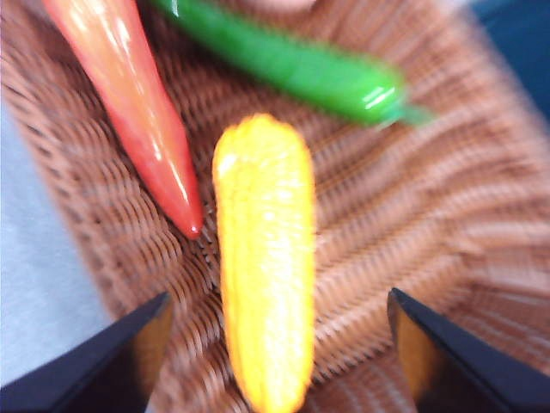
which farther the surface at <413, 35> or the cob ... the surface at <413, 35>
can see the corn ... true
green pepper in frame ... true
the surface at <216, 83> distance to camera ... 232 mm
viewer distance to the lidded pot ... not in the image
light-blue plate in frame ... false
